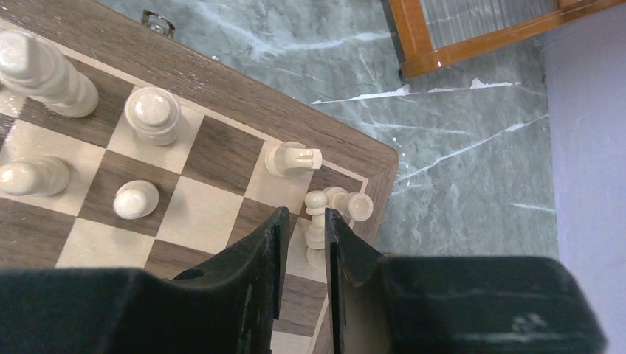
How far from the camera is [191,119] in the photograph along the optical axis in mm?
146

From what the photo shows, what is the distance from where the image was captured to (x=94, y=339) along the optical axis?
0.030 metres

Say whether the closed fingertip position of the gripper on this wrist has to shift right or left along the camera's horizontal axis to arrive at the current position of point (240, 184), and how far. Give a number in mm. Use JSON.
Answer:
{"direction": "left", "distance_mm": 33}

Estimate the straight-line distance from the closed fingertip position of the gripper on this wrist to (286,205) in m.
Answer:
0.020

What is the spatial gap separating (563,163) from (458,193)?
13.1 cm

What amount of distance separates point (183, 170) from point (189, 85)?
0.127ft

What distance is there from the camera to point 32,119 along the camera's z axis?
0.122 m

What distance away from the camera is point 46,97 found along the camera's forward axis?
9.7 centimetres

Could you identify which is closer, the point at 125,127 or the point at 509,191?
the point at 125,127

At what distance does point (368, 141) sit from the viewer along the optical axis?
0.186 m

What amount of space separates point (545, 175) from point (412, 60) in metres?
0.197

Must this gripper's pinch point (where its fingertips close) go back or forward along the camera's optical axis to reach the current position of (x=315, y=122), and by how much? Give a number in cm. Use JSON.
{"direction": "forward", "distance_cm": 2.3}

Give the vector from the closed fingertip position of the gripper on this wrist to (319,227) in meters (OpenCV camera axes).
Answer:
(0.006, 0.008, 0.016)

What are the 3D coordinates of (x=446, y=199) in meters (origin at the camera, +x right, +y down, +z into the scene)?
(0.098, 0.019, 0.246)

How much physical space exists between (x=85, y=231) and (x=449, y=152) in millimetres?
232

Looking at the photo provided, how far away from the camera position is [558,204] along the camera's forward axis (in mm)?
306

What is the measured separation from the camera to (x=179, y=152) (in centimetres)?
14.4

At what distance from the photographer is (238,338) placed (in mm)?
65

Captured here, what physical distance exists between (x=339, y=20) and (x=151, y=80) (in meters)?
0.123

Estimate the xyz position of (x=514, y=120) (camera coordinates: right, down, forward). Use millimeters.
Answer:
(170, -48, 276)

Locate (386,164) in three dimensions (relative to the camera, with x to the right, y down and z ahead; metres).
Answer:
(0.040, -0.006, 0.191)

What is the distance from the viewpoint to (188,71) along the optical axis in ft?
0.477

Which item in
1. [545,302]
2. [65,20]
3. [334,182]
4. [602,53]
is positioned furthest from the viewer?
[602,53]

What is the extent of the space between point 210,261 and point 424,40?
0.607 ft

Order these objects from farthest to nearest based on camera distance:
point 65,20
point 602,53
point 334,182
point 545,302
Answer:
1. point 602,53
2. point 334,182
3. point 65,20
4. point 545,302

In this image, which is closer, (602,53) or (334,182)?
(334,182)

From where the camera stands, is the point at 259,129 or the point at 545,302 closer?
the point at 545,302
